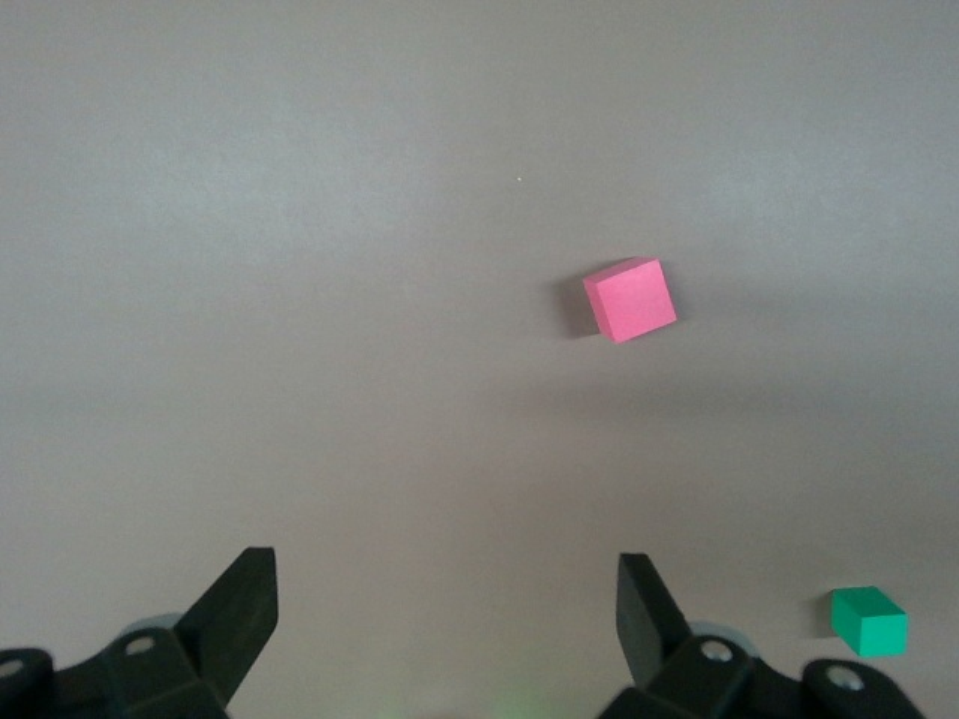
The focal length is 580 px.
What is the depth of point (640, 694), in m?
0.086
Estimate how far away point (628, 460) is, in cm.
61.3
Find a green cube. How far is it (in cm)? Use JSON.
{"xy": [869, 620], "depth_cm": 60.7}
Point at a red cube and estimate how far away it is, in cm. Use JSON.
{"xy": [630, 300], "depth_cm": 51.7}
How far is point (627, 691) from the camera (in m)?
0.085
